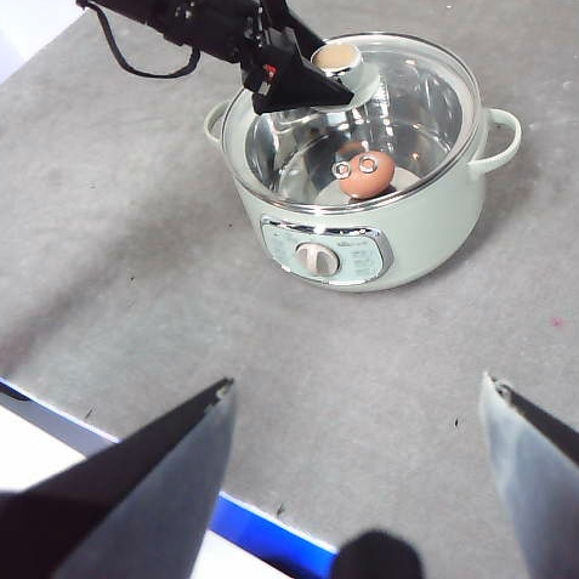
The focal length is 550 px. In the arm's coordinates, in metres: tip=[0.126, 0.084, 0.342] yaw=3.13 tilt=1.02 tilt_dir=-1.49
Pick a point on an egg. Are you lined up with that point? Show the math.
Egg: at (368, 175)
Going straight down, the gripper lands: below the image
Offset right in the image ≈ -0.034 m
Offset up in the image ≈ 0.349 m
Image right, in the arm's axes = (cos(yaw), sin(yaw)) = (cos(3.13), sin(3.13)) = (-1.000, 0.012)
Image up, in the arm's axes = (-sin(yaw), cos(yaw)) = (-0.012, -1.000)
Move = offset right × image right + offset up × image up = -0.034 × (-1.000, 0.012) + 0.349 × (-0.012, -1.000) = (0.030, -0.349) m
Target = tip + move = (0.126, 0.084) + (0.030, -0.349) = (0.156, -0.265) m
Length of the move = √(0.030² + (-0.349)²) = 0.350 m
Lined up (within 0.02 m)? 0.350 ≥ 0.02, so no
